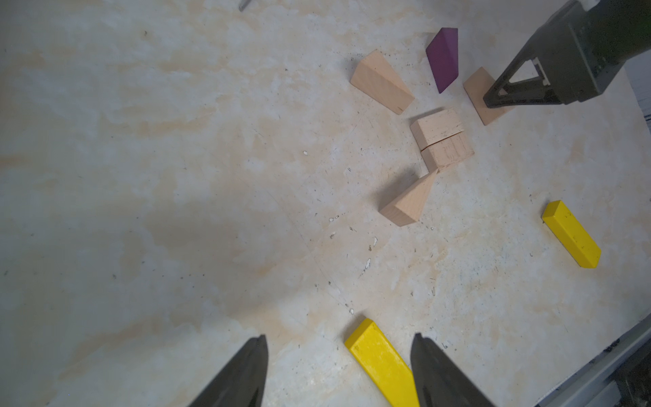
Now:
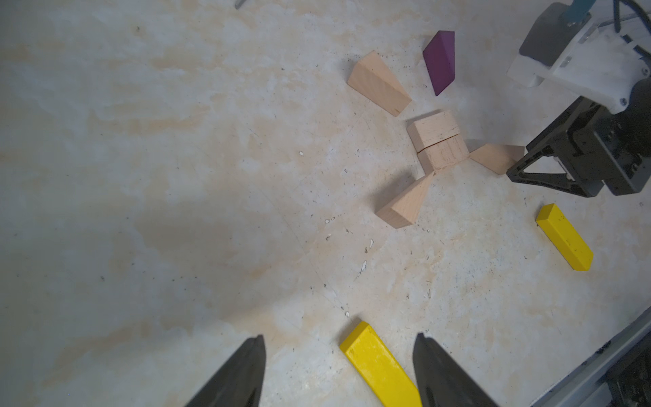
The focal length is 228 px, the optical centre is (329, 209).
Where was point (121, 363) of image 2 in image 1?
[133, 358]
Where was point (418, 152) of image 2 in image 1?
[422, 150]
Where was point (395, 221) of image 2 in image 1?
[398, 219]
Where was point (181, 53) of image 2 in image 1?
[187, 55]
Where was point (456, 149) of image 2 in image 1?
[460, 146]
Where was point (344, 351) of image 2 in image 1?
[349, 348]
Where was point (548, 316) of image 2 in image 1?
[555, 314]
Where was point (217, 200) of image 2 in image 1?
[224, 200]
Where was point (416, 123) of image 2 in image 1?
[419, 121]
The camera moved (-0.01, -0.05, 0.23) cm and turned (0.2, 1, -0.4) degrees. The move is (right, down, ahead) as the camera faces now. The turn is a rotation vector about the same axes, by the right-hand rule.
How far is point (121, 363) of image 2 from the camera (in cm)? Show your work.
In image 1: (133, 358)
Lens distortion: small, but non-square pixels can throw off triangulation
Estimated depth ≈ 14.3 cm
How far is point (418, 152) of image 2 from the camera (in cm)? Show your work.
In image 1: (422, 150)
Lens distortion: small
Corrected for the turn = (422, 150) rotated by (-0.2, -1, 0.4) degrees = (418, 152)
Shift in x = 418 − 418 = 0 px, too small to triangulate
Estimated depth ≈ 24.7 cm
